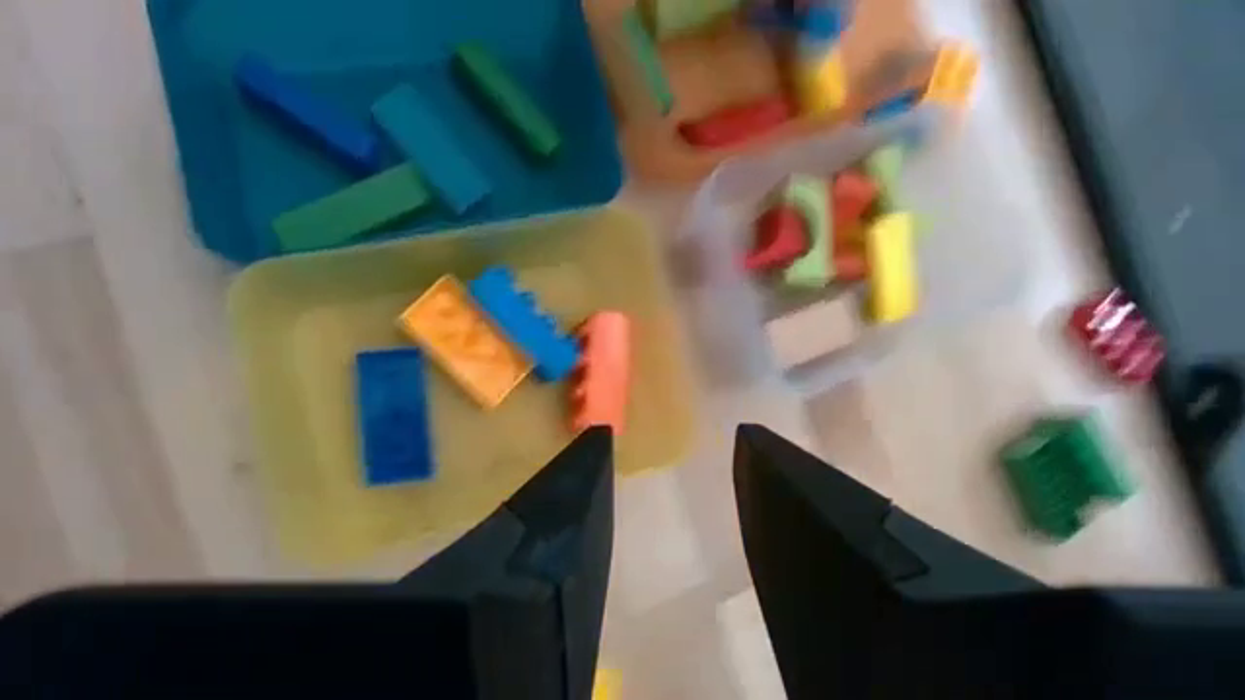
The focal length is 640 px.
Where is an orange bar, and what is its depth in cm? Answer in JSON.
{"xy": [602, 370], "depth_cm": 33.1}
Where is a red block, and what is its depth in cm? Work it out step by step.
Pixel: (1115, 333)
Edge pixels: (1083, 301), (1156, 374)
Apparent span = sqrt((1156 - 1083)**2 + (374 - 301)**2) = 103 px
True span ~ 7.3 cm
Distance = focal length * true span / apparent span = 640 * 7.3 / 103 = 45.4 cm
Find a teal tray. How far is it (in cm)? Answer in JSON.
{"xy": [195, 175], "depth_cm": 28.1}
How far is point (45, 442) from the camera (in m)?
0.292
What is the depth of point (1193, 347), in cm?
47.1
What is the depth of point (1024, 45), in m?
0.478
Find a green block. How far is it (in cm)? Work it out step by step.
Pixel: (1061, 473)
Edge pixels: (1017, 500), (1101, 450)
Apparent span = sqrt((1101 - 1017)**2 + (500 - 450)**2) = 98 px
True span ~ 6.3 cm
Distance = focal length * true span / apparent span = 640 * 6.3 / 98 = 41.1 cm
